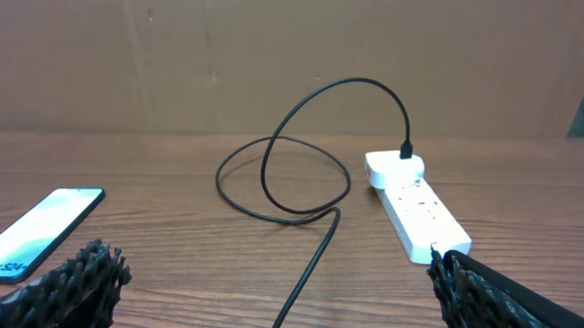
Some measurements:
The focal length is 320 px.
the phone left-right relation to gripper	Left
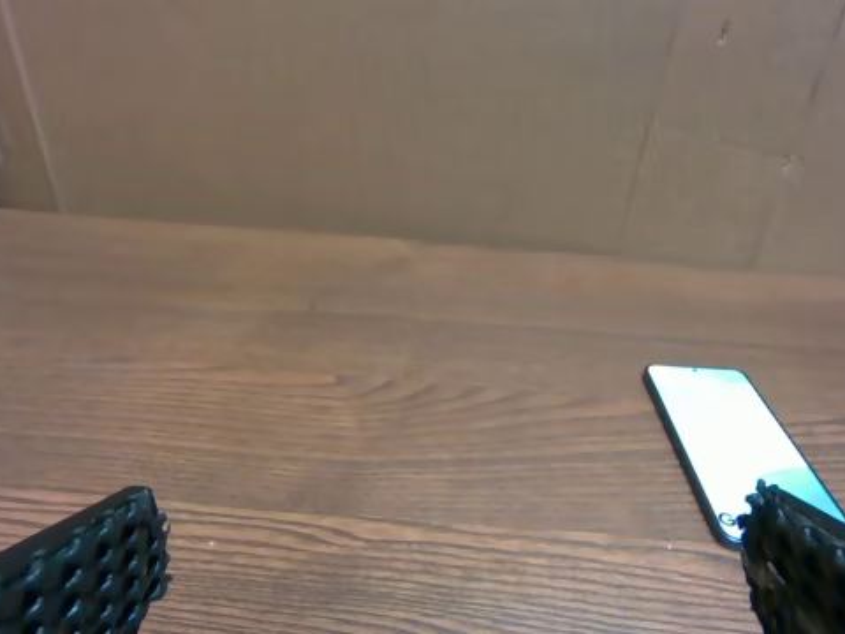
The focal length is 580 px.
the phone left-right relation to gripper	Right
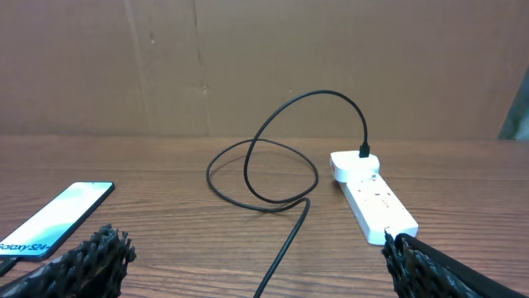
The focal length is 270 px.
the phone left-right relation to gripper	Left
